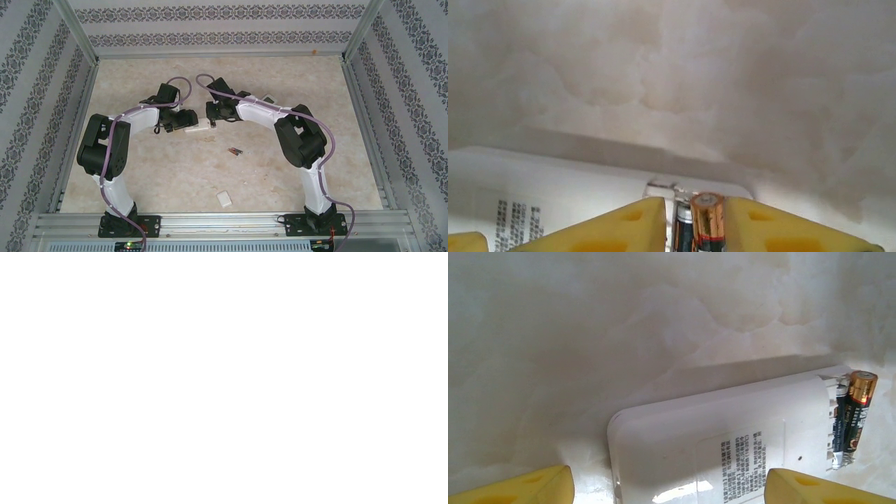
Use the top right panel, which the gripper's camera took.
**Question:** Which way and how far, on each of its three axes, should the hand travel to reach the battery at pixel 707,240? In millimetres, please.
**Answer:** right by 4 millimeters / down by 22 millimeters / forward by 10 millimeters

